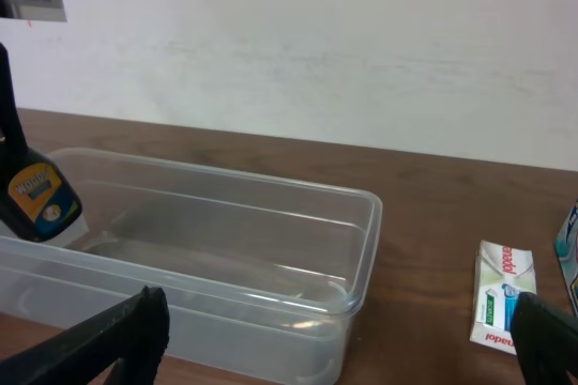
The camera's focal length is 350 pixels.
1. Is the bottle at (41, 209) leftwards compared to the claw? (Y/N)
Y
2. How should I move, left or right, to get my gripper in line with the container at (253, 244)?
Left
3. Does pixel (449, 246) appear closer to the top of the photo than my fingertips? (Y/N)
Y
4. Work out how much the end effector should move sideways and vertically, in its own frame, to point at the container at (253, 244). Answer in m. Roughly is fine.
Left 0.09 m, down 0.12 m
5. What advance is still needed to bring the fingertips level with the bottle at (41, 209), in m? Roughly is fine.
0.17 m
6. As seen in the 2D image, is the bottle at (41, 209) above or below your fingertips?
Above
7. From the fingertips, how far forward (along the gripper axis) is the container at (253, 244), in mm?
222 mm
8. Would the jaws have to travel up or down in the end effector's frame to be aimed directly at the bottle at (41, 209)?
Down
